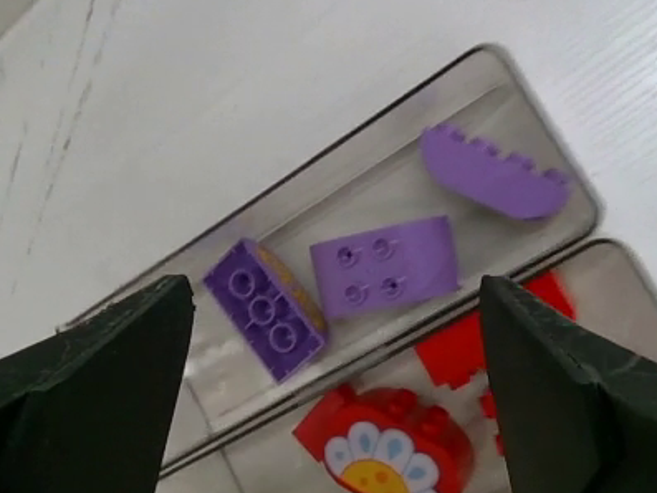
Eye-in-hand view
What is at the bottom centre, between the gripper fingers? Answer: A toy brick with a flower picture
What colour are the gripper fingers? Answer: The gripper fingers are black.
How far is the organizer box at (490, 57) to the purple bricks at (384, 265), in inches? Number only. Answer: 4.1
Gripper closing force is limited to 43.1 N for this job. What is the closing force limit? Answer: 43.1 N
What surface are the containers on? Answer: They are on a whitish surface with some grey streaks.
